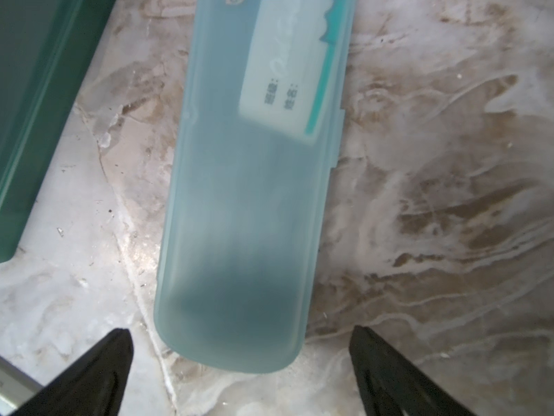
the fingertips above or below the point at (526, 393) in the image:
above
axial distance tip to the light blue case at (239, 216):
1.4 in
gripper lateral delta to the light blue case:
left: 0.1 in
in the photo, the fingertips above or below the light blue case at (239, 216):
below
